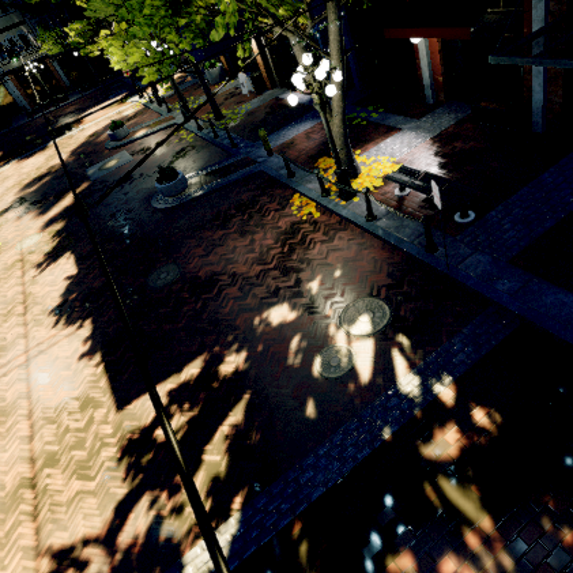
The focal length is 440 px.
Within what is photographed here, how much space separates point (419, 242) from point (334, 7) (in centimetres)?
534

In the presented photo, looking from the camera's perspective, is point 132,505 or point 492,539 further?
point 132,505

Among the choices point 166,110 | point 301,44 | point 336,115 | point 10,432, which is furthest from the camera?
point 166,110

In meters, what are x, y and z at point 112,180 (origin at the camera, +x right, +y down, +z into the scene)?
(-7.44, -4.62, 19.09)

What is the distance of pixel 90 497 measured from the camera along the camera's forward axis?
7.63 meters

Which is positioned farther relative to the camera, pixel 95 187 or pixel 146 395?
pixel 95 187

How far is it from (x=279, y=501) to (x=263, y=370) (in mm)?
2421

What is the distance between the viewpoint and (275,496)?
21.2ft

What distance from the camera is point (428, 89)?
13734mm

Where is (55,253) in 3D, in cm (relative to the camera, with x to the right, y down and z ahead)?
(-782, -115, 1535)

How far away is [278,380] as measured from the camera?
26.2 feet

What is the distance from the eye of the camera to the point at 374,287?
8825 millimetres

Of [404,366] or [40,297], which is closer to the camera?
[404,366]

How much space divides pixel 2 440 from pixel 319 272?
289 inches

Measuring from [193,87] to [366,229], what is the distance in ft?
69.3

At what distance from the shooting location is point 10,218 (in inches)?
777

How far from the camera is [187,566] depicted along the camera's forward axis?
20.4ft

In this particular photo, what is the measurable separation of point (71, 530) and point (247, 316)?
183 inches

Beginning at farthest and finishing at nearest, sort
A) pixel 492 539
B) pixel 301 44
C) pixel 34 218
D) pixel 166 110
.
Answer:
pixel 166 110
pixel 34 218
pixel 301 44
pixel 492 539

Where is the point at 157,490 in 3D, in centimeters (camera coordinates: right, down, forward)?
(-203, 322, 726)

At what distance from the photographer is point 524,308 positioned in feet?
23.1

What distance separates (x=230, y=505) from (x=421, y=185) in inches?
292

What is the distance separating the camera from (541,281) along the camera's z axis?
7.32m
